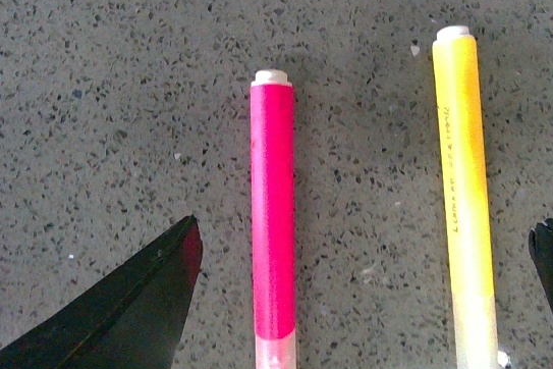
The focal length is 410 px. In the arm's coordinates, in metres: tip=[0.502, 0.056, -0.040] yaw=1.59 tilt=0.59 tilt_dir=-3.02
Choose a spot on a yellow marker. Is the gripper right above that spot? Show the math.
Yellow marker: pixel (453, 48)
Spot straight below the gripper: (355, 208)
Gap right in the picture ≈ 0.033 m
Gap up in the picture ≈ 0.057 m
Picture right, in the arm's axes = (cos(yaw), sin(yaw)) = (cos(1.59), sin(1.59)) = (-0.019, 1.000)
Picture up, in the arm's axes = (-sin(yaw), cos(yaw)) = (-1.000, -0.019)
Move = gap right * picture right + gap up * picture up = 0.033 * (-0.019, 1.000) + 0.057 * (-1.000, -0.019) = (-0.058, 0.032) m
New position = tip + move = (0.502, 0.056) + (-0.058, 0.032) = (0.444, 0.088) m
Length of the move = sqrt((-0.058)^2 + 0.032^2) = 0.066 m
Lined up (within 0.02 m)? 0.066 >= 0.02, so no
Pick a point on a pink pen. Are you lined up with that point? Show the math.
Pink pen: pixel (272, 93)
Spot straight below the gripper: (355, 208)
Gap right in the picture ≈ -0.030 m
Gap up in the picture ≈ 0.041 m
Picture right, in the arm's axes = (cos(yaw), sin(yaw)) = (cos(1.59), sin(1.59)) = (-0.019, 1.000)
Picture up, in the arm's axes = (-sin(yaw), cos(yaw)) = (-1.000, -0.019)
Move = gap right * picture right + gap up * picture up = -0.030 * (-0.019, 1.000) + 0.041 * (-1.000, -0.019) = (-0.040, -0.031) m
New position = tip + move = (0.502, 0.056) + (-0.040, -0.031) = (0.462, 0.025) m
Length of the move = sqrt((-0.040)^2 + (-0.031)^2) = 0.051 m
Lined up (within 0.02 m)? 0.051 >= 0.02, so no
